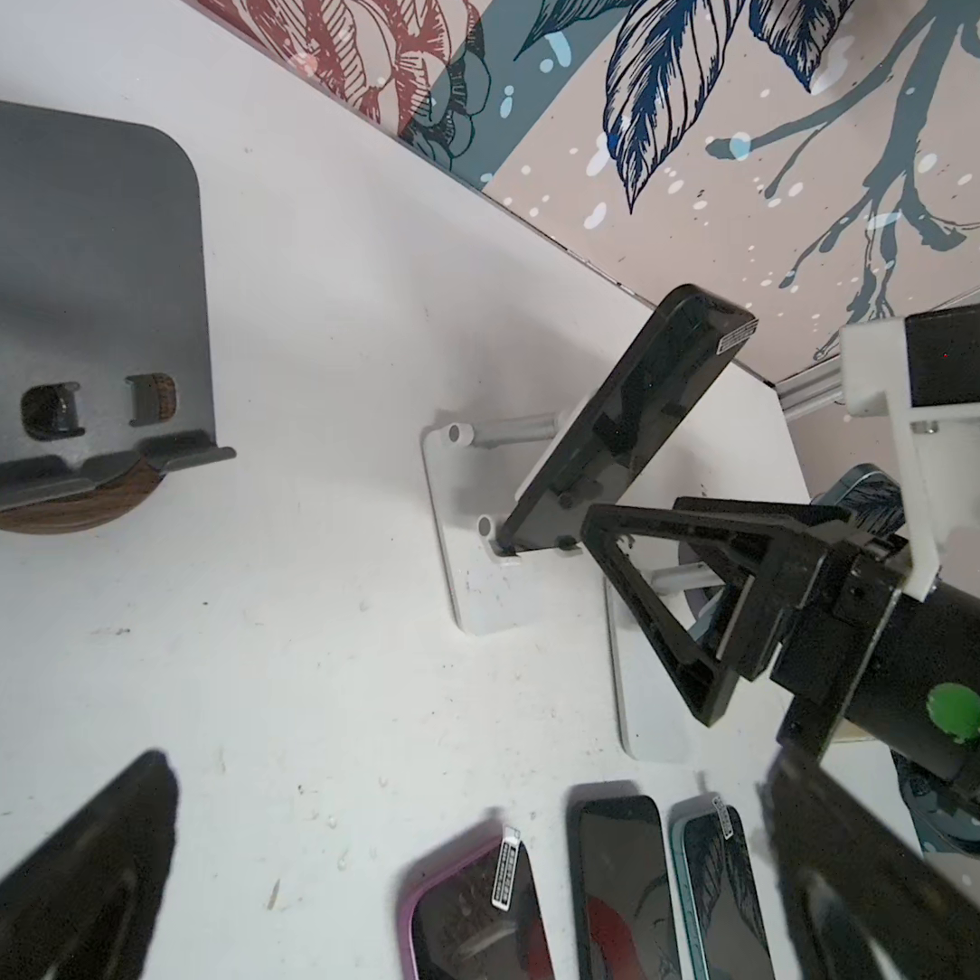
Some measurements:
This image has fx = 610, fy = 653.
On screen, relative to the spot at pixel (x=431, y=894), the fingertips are higher.
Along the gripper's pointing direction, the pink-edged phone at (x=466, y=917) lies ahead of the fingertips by 7.9 centimeters.
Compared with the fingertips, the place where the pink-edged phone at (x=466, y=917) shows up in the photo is lower.
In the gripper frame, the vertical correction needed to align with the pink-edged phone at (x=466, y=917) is 19.9 centimeters down.
